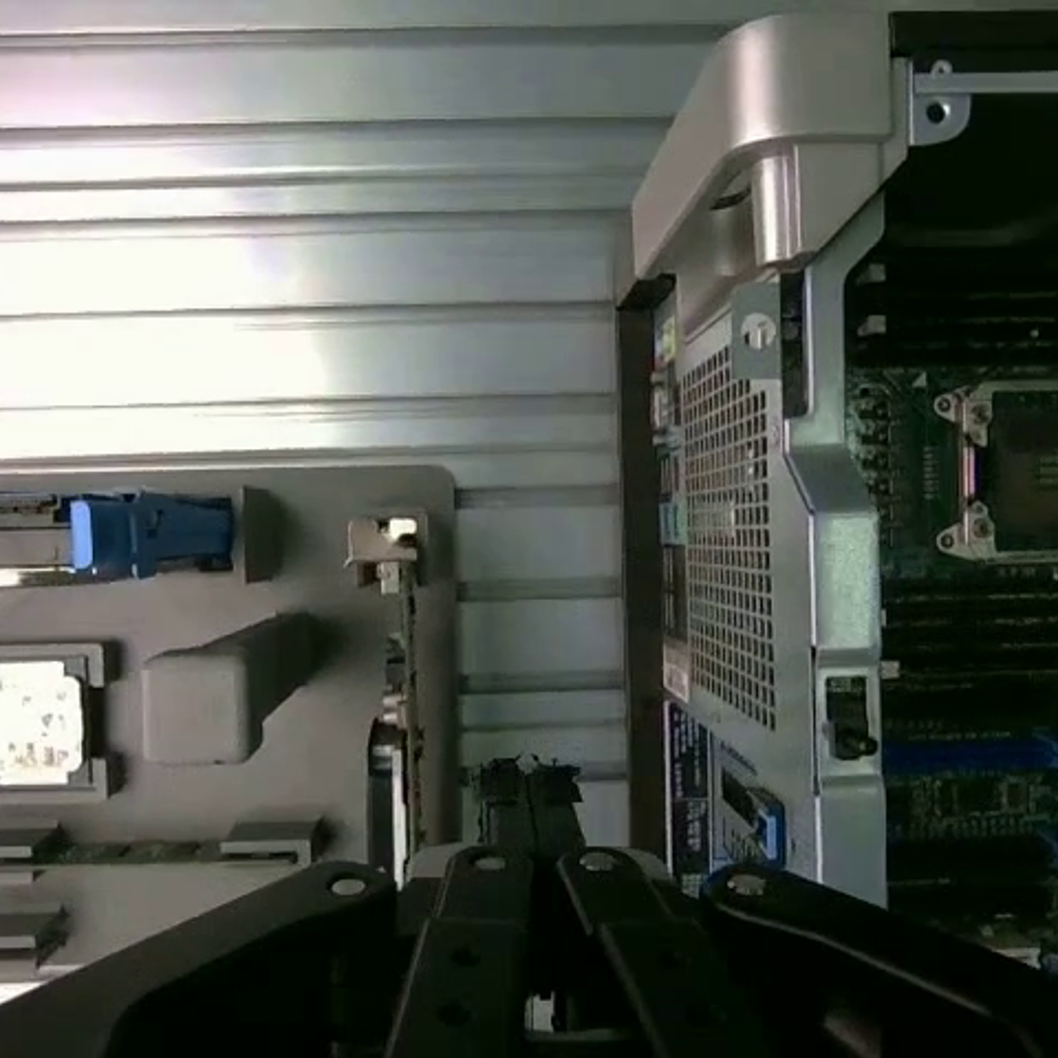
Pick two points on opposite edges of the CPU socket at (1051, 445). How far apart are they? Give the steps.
Actual span ≈ 7.5 cm
Edge pixels: (1049, 380), (1055, 560)
Span in the image = sqrt((1055 - 1049)^2 + (560 - 380)^2) = 180 px
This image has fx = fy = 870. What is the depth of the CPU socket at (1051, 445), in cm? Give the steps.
Depth = focal length * actual span / span in the image = 870 * 7.5 / 180 = 36.2 cm
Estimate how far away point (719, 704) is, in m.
0.28
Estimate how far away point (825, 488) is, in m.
0.21
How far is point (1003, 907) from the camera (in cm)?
35.8
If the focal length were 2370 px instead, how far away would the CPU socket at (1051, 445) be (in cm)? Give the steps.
Depth = focal length * actual span / span in the image = 2370 * 7.5 / 180 = 98.8 cm
